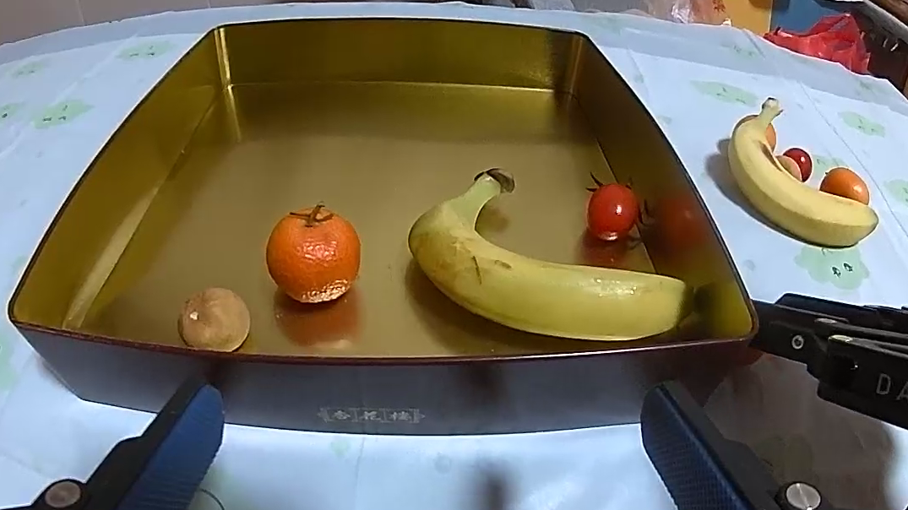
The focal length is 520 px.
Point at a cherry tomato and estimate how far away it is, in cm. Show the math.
Position in the image: (611, 214)
Opposite edges: (613, 183), (613, 240)
Size in pixels = 240 - 183 = 57 px
Real size: about 2.9 cm
Depth = focal length * real size / size in pixels = 520 * 2.9 / 57 = 26.5 cm
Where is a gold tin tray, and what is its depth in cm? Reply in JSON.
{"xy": [376, 118], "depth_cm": 33.9}
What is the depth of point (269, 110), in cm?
34.6
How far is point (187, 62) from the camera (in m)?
0.300
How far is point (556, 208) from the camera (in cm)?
27.8
